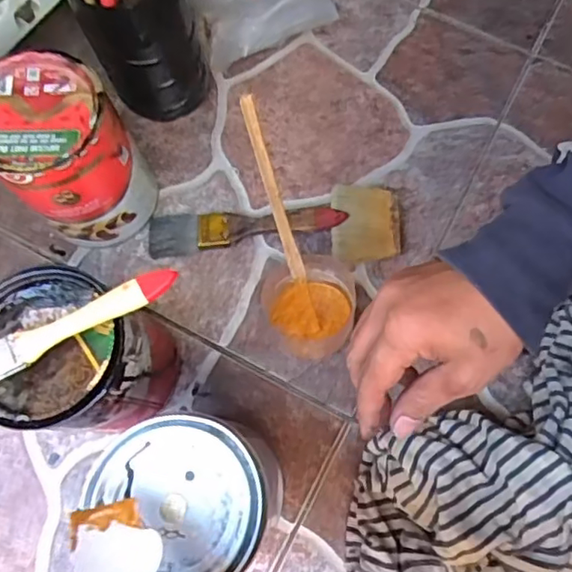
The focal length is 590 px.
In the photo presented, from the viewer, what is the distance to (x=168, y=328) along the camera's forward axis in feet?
1.681

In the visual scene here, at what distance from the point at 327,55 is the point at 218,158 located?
0.156 meters

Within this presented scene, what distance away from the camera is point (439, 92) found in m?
0.564

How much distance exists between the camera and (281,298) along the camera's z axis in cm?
48.2

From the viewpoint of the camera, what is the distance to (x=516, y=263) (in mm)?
295

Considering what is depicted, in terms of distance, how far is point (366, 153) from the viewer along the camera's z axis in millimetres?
547

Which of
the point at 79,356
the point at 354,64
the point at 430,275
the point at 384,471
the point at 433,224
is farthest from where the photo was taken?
the point at 354,64

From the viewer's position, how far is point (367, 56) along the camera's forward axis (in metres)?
0.578

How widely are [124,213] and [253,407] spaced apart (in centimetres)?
19.4

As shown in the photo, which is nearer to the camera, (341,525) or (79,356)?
(79,356)

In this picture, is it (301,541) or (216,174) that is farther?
(216,174)

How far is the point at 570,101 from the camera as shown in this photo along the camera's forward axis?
55.3 centimetres

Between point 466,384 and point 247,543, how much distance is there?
0.154 meters

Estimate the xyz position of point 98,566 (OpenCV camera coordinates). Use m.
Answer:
(-0.093, 0.140, 0.310)

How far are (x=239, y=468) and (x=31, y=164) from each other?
248 millimetres

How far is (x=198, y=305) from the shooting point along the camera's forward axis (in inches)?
20.47

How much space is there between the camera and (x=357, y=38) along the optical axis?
1.921ft

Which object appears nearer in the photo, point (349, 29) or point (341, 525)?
point (341, 525)

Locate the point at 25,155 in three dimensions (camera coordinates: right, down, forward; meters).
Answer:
(-0.179, -0.091, 0.423)

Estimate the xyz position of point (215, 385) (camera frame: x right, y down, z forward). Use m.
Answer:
(-0.057, 0.082, 0.501)

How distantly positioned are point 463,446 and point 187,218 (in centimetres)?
30.0

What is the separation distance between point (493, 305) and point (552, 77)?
1.262 feet

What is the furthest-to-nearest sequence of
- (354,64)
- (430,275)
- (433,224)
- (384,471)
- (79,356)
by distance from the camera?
(354,64) → (433,224) → (384,471) → (79,356) → (430,275)
